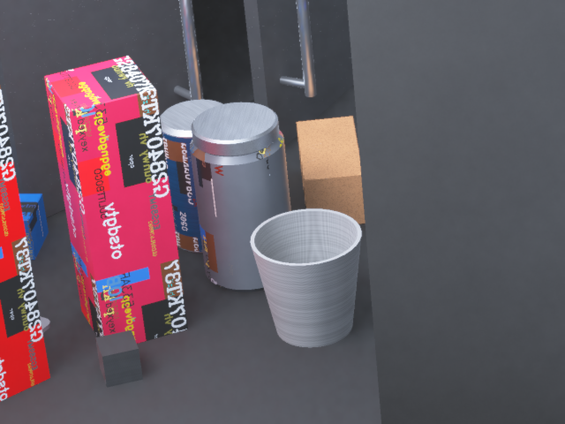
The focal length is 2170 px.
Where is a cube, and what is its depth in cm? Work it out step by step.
Location: (119, 359)
Endpoints: (114, 334), (124, 382)
Apparent size = √((124 - 114)² + (382 - 334)²) = 49 px
Real size ≈ 4.0 cm
Distance = focal length · real size / apparent size = 2170 · 4.0 / 49 = 177.1 cm
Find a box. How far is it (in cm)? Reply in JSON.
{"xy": [331, 166], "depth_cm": 190.4}
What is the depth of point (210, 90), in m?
2.14
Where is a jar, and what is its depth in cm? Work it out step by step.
Location: (237, 187)
Endpoints: (232, 102), (251, 290)
Apparent size = √((251 - 232)² + (290 - 102)²) = 189 px
Real size ≈ 15.9 cm
Distance = focal length · real size / apparent size = 2170 · 15.9 / 189 = 182.6 cm
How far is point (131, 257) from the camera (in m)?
1.74
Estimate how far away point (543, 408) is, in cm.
149.0
